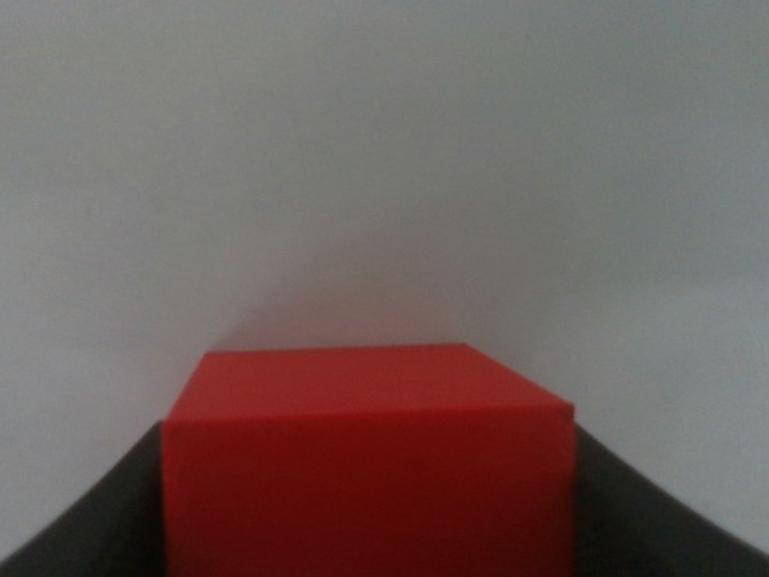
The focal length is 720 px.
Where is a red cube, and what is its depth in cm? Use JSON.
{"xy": [367, 462], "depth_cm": 9.1}
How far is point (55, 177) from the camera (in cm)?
13.0
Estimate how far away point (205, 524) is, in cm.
9.0
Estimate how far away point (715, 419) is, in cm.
14.9
